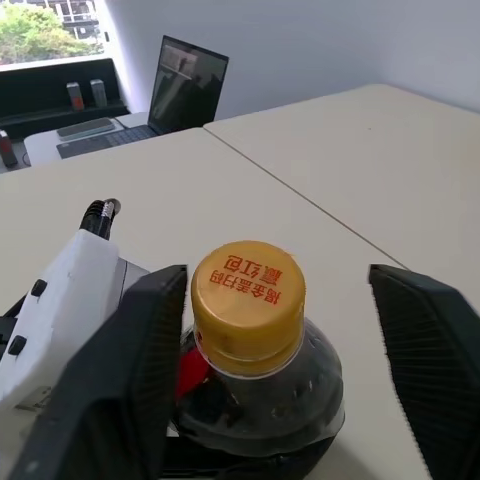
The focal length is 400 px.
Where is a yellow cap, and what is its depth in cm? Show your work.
Pixel: (248, 285)
Endpoints: (248, 241), (248, 374)
Apparent size = 374 - 241 = 133 px
Actual size ≈ 3.5 cm
Depth = focal length · actual size / apparent size = 400 · 3.5 / 133 = 10.5 cm
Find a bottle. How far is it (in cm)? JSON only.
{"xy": [259, 392], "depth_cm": 11.3}
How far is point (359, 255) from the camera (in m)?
0.337
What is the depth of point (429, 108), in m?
0.605
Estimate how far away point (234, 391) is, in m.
0.114
